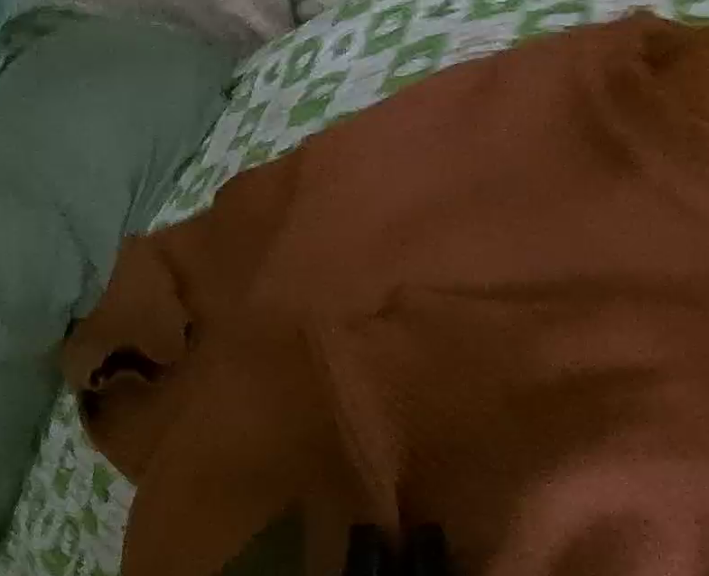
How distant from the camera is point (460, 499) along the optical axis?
13.7 cm

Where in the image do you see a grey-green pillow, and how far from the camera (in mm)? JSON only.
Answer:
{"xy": [17, 236], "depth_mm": 415}

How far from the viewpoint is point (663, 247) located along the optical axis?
14.3 centimetres

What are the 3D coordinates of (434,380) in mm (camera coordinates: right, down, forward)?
(24, 27, 163)

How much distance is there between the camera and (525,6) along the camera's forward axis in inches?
10.03

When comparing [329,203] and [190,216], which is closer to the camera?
[329,203]

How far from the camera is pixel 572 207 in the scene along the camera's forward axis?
0.553 feet

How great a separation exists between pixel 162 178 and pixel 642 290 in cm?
42.3

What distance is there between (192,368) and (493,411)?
176 millimetres

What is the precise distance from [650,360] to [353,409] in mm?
88

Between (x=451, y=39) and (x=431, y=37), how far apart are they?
0.02 metres

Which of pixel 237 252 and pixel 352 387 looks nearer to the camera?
pixel 352 387

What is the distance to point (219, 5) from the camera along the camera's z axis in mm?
441

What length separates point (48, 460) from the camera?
0.39 metres

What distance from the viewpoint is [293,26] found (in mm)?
445

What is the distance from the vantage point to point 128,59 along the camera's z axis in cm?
47.9

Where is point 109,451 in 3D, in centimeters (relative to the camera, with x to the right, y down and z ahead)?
(-15.1, 9.4, 30.6)
